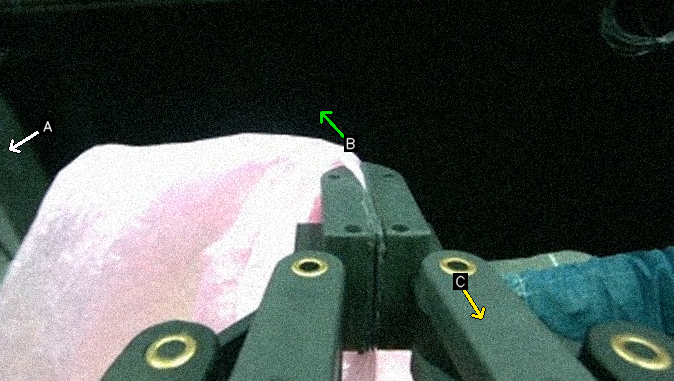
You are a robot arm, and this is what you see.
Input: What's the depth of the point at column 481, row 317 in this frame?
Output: 2.5 in.
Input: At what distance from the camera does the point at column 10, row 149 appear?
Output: 52.1 in.
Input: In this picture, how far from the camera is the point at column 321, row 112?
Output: 49.5 in.
